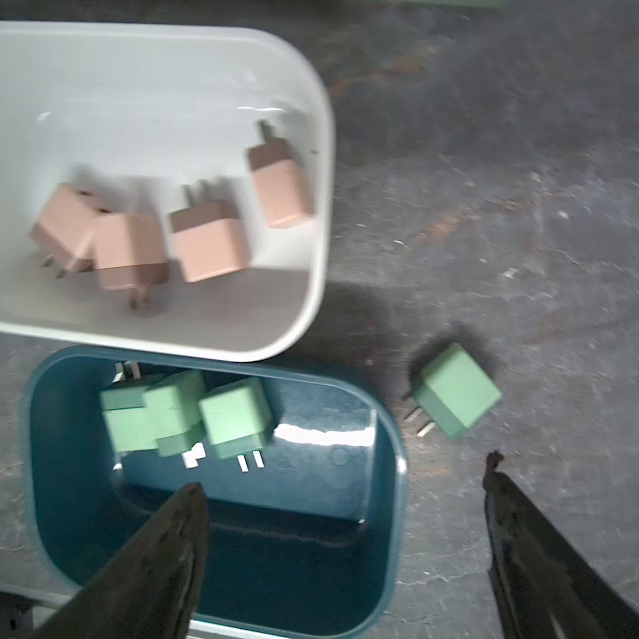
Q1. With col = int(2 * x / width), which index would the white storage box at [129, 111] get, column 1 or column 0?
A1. Column 0

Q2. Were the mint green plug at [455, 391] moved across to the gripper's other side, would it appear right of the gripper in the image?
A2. No

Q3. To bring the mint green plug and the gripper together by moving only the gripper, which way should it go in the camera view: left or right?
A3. Right

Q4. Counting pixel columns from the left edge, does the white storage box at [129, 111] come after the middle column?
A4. No

